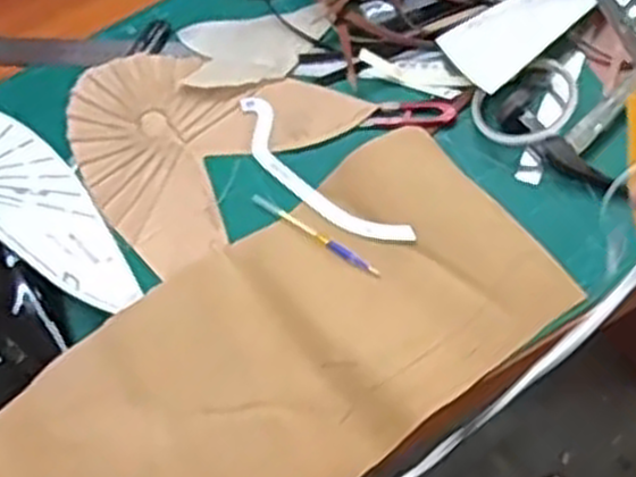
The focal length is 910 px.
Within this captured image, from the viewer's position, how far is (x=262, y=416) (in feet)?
2.259

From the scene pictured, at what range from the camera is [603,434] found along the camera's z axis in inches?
52.06

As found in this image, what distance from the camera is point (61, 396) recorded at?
71.4cm

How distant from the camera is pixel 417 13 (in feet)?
2.573

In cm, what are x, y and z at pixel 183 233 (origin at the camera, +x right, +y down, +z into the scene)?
(-10.3, -0.4, 76.2)

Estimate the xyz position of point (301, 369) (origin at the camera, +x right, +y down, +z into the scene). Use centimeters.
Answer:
(-1.0, 9.8, 69.4)

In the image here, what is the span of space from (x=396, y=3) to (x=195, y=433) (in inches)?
15.17

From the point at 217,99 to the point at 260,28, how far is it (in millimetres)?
78

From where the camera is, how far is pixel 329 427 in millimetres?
674

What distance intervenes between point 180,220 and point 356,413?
0.218 m

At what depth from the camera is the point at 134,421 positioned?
2.313 ft

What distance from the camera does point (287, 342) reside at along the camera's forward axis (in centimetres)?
70.4

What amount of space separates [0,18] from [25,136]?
139mm

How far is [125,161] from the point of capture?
793 millimetres

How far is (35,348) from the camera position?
76.4cm

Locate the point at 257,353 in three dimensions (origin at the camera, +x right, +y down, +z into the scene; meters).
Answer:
(-0.043, 0.087, 0.707)

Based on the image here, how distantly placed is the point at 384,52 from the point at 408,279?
210 millimetres

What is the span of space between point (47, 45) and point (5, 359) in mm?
285
